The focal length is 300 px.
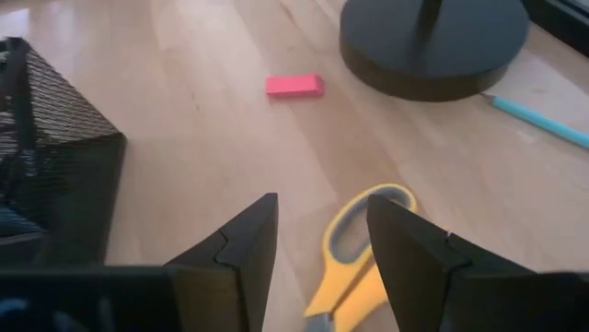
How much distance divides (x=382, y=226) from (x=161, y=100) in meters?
0.251

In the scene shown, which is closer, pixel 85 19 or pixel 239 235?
pixel 239 235

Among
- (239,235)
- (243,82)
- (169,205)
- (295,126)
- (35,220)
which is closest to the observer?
(239,235)

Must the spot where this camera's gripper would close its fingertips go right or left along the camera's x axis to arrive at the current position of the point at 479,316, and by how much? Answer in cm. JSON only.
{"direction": "right", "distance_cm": 2.3}

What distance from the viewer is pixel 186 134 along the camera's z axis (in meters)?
0.251

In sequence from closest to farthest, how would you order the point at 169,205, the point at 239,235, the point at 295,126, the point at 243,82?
the point at 239,235, the point at 169,205, the point at 295,126, the point at 243,82

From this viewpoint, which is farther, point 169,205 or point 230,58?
point 230,58

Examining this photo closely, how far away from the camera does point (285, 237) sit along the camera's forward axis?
193mm

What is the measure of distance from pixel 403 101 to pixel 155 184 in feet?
0.680

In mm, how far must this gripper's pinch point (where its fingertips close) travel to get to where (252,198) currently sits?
109

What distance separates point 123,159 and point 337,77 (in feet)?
0.639

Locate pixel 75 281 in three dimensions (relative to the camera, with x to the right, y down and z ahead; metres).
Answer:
(-0.025, 0.014, 0.034)

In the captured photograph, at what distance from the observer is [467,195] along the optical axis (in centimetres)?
19.5

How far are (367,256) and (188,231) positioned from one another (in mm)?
119

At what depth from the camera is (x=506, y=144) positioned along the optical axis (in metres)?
0.212

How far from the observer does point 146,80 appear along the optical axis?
295 mm

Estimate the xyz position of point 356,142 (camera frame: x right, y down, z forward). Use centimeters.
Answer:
(4.8, -1.7, 22.7)

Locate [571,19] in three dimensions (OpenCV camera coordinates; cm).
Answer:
(23.5, -12.2, 25.0)

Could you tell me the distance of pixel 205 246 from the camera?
0.068m

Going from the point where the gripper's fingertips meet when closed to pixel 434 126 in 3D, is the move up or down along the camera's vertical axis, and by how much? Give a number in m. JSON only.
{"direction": "up", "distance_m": 0.047}

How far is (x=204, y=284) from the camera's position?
0.044m

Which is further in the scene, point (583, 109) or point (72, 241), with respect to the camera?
point (583, 109)

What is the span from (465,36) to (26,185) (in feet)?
1.068

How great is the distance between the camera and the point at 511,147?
211mm

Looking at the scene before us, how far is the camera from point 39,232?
173 mm

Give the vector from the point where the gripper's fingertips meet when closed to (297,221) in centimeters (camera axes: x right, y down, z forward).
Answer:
(-0.8, 1.9, 8.9)

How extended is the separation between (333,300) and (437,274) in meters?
0.112
